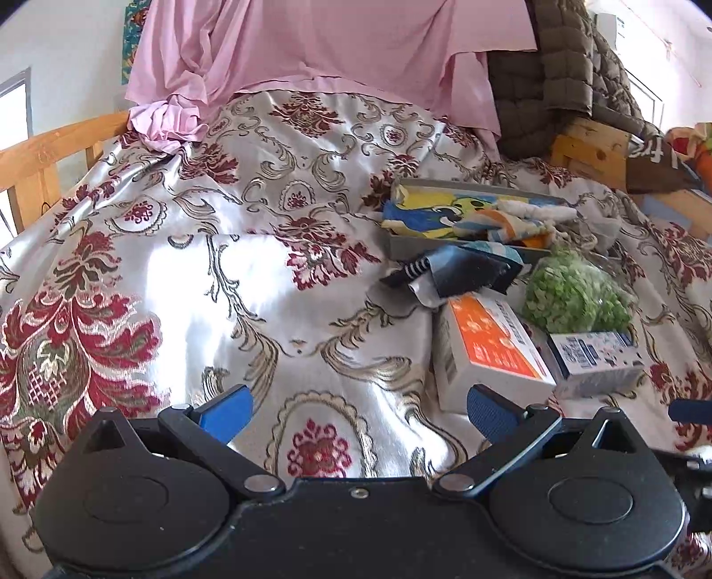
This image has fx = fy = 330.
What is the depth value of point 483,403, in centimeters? 12 cm
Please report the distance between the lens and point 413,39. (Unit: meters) 0.83 m
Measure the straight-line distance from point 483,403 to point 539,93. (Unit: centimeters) 95 cm
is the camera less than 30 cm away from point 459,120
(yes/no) no
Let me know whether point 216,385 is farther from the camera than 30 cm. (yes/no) no
